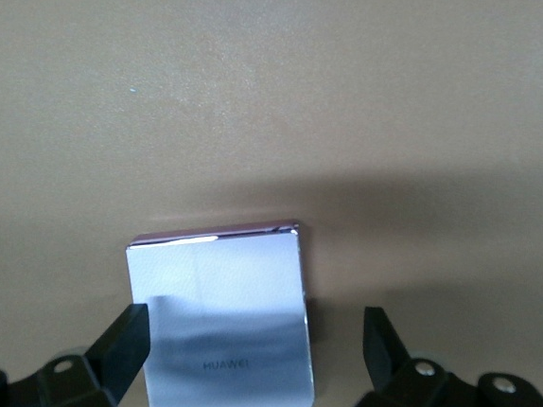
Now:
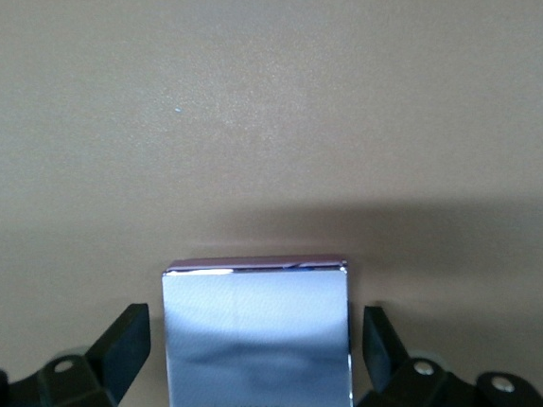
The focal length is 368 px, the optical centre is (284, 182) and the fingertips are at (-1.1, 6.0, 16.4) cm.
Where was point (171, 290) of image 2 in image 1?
[135, 262]
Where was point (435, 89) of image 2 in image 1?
[375, 60]
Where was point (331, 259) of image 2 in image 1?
[284, 224]
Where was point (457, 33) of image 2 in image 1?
[394, 6]
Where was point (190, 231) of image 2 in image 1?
[153, 206]
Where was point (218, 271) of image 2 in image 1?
[179, 241]
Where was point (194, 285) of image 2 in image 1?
[157, 255]
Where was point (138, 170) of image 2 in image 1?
[99, 151]
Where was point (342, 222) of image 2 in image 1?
[295, 191]
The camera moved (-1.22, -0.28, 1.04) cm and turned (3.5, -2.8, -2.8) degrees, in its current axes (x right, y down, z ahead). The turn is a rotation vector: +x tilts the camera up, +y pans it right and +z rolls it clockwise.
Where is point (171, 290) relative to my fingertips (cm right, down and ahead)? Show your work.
Same point in image 1: (135, 262)
Lens distortion: small
With the camera's turn undone = (135, 262) rotated by (-3.5, 2.8, 2.8) degrees = (149, 277)
Parallax in x = 149 - 171 = -22 px
Pixels from centre = 149 - 284 = -135 px
Depth = (focal length * move right - pixels from centre * move ahead) / parallax = (368 * (-1.22) - (-135) * 1.04) / (-22) = (-448.96 - (-140.4)) / (-22) = -308.56 / (-22) = 14.0 cm
Right of the camera = (x - centre x) * depth / focal length = (171 - 284) * 14.0 / 368 = -4.3 cm
Down from the camera = (y - centre y) * depth / focal length = (290 - 182) * 14.0 / 368 = 4.1 cm
From the fingertips = (right, down, depth) - fingertips = (-4.3, 4.1, 14.0) - (-1.1, 6.0, 16.4) = (-3.2, -1.9, -2.4) cm
Between the fingers? no
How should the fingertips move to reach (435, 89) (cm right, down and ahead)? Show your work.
Same point in image 1: (375, 60)
Lens distortion: small
With the camera's turn undone = (375, 60) rotated by (-3.5, 2.8, 2.8) degrees = (398, 88)
Parallax in x = 398 - 435 = -37 px
Pixels from centre = 398 - 284 = 114 px
Depth = (focal length * move right - pixels from centre * move ahead) / parallax = (368 * (-1.22) - 114 * 1.04) / (-37) = (-448.96 - 118.56) / (-37) = -567.52 / (-37) = 15.3 cm
Right of the camera = (x - centre x) * depth / focal length = (435 - 284) * 15.3 / 368 = 6.3 cm
Down from the camera = (y - centre y) * depth / focal length = (89 - 182) * 15.3 / 368 = -3.9 cm
From the fingertips = (right, down, depth) - fingertips = (6.3, -3.9, 15.3) - (-1.1, 6.0, 16.4) = (7.4, -9.9, -1.1) cm
Between the fingers? no
